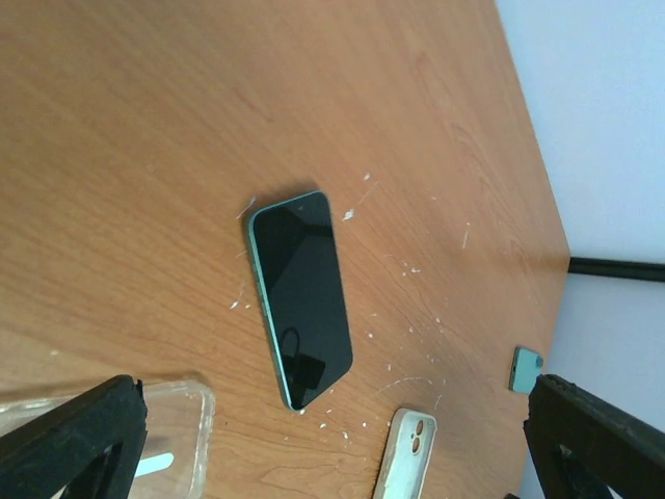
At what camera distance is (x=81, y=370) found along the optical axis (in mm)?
187

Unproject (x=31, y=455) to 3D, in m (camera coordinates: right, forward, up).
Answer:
(-0.045, 0.060, -0.031)

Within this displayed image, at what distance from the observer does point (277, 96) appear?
26.0cm

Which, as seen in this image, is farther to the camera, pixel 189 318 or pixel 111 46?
pixel 189 318

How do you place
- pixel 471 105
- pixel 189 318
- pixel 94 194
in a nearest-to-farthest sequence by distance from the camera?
pixel 94 194 < pixel 189 318 < pixel 471 105

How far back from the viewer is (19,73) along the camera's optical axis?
0.162 m

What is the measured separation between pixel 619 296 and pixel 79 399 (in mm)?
1005

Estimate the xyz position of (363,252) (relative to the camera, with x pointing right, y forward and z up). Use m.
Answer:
(0.028, 0.338, -0.001)

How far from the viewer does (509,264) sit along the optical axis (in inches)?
23.76

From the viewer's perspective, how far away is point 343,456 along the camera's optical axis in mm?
339

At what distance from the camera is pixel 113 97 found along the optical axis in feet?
0.618

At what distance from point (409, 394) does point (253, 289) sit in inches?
9.30

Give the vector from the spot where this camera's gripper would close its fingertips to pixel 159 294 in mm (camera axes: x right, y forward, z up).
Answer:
(-90, 117, 12)

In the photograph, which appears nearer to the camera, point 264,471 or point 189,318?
point 189,318

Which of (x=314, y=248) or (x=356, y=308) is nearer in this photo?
(x=314, y=248)

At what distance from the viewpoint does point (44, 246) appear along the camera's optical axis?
17.3 cm

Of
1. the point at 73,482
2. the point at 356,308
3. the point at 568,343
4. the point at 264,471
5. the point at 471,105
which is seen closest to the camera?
the point at 73,482

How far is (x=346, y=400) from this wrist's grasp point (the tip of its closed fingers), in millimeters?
258

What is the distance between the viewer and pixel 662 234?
732 mm

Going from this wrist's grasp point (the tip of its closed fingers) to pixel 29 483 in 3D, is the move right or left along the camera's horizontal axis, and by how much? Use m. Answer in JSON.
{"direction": "left", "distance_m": 0.046}

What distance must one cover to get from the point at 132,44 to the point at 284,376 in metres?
0.211

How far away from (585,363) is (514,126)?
1.720 feet

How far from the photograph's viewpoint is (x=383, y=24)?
0.336 metres

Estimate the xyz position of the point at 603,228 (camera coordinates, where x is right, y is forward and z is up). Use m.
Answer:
(0.534, 0.784, 0.044)

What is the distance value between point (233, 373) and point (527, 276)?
574 millimetres

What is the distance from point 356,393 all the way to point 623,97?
533mm

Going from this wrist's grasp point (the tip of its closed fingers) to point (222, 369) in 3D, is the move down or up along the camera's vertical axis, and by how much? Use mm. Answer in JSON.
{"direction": "down", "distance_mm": 37}
